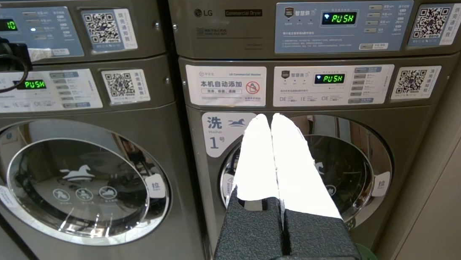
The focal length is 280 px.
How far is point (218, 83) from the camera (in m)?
0.636
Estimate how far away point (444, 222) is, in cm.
90.5
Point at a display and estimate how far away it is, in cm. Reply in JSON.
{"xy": [331, 17], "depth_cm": 54.3}
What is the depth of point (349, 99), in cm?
65.6
